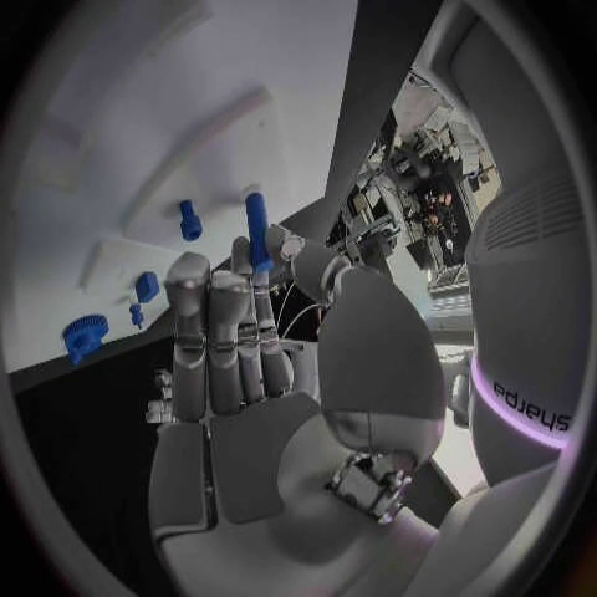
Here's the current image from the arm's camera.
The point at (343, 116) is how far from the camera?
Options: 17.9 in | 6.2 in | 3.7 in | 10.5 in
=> 3.7 in
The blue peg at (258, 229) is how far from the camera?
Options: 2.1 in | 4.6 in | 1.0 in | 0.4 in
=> 4.6 in
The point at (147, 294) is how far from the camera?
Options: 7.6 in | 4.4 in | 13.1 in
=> 4.4 in
